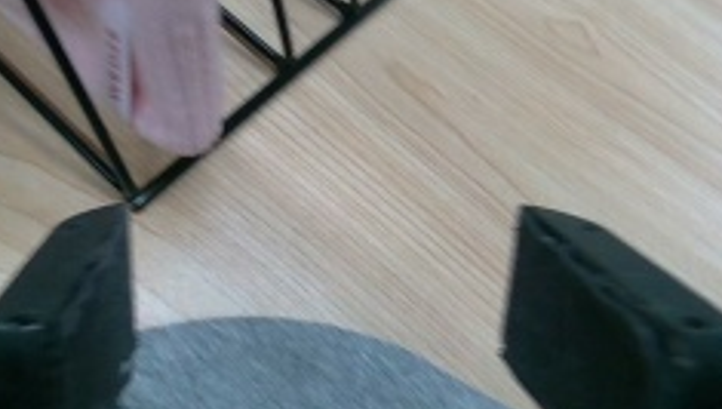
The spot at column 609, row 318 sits 77 millimeters from the camera.
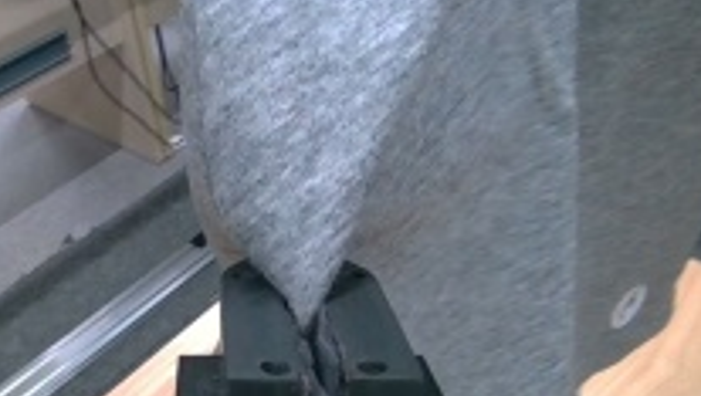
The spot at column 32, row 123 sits 1900 millimeters from the camera.
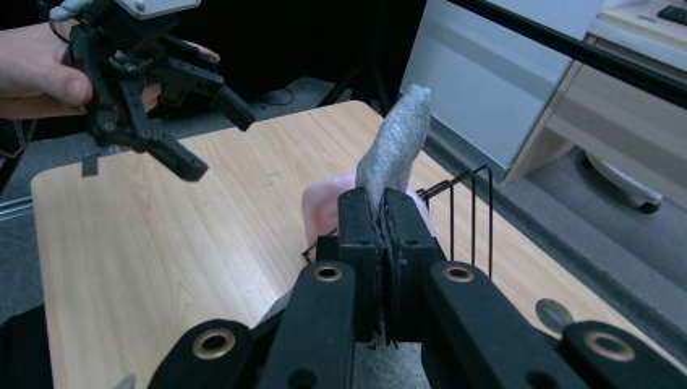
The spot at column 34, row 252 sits 1105 millimeters from the camera.
